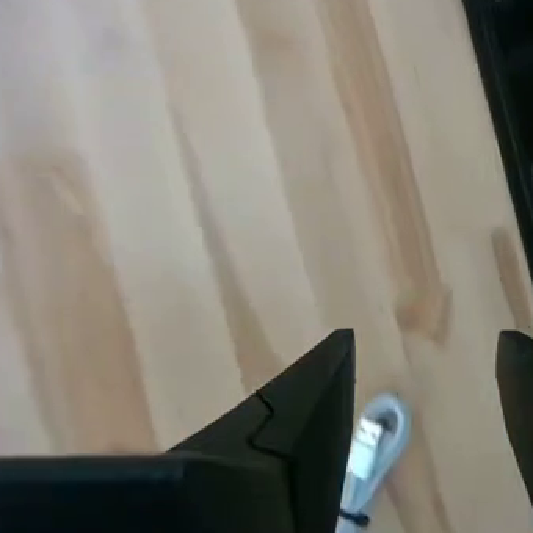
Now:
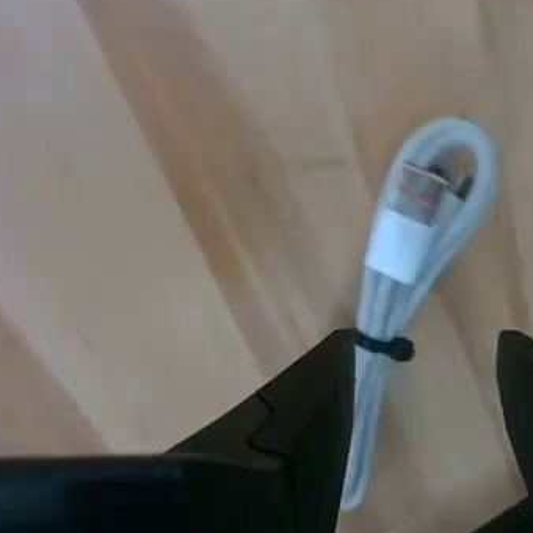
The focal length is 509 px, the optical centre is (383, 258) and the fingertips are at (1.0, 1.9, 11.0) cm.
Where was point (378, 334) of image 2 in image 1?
[350, 510]
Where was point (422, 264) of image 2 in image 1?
[373, 467]
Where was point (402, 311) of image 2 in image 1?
[363, 494]
